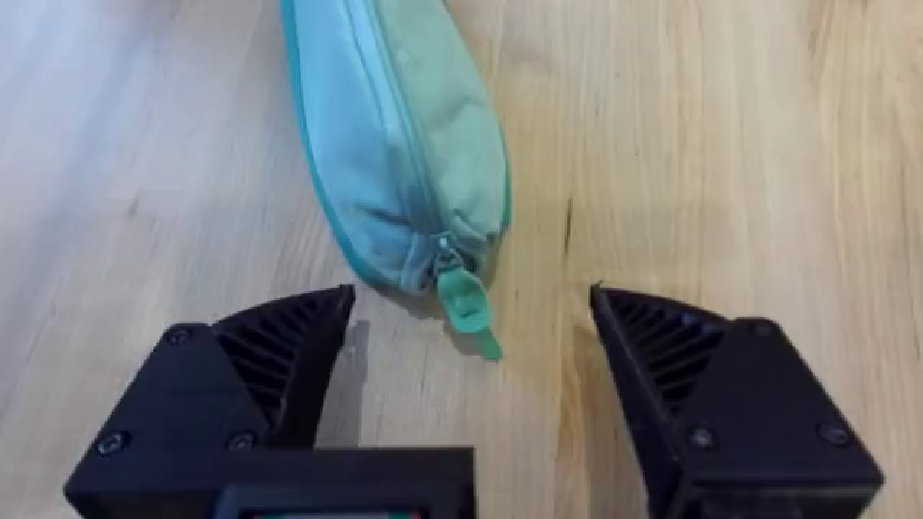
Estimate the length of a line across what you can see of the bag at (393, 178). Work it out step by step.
Physical span: about 8.3 cm
Edge pixels: (317, 191), (505, 160)
Span in the image = sqrt((505 - 317)^2 + (191 - 160)^2) = 191 px
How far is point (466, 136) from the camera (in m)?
0.21
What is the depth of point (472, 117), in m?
0.22
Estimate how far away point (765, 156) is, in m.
0.28
